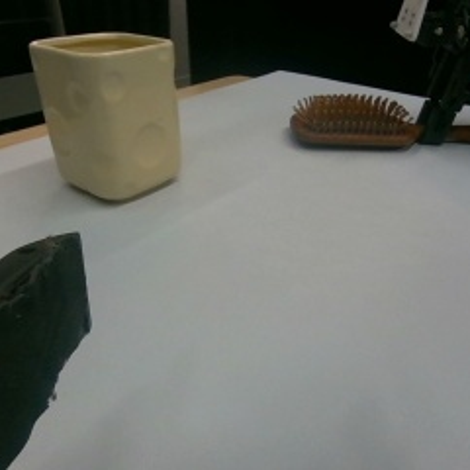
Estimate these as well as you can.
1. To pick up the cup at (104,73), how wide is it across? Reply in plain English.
The breadth of the cup at (104,73) is about 10.0 cm.
